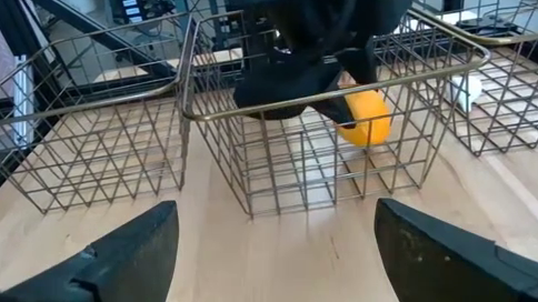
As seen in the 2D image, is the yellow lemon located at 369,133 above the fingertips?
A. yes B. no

A.

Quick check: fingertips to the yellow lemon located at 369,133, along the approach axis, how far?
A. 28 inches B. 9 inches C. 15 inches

B.

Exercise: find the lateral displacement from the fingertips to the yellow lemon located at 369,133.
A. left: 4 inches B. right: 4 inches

B.

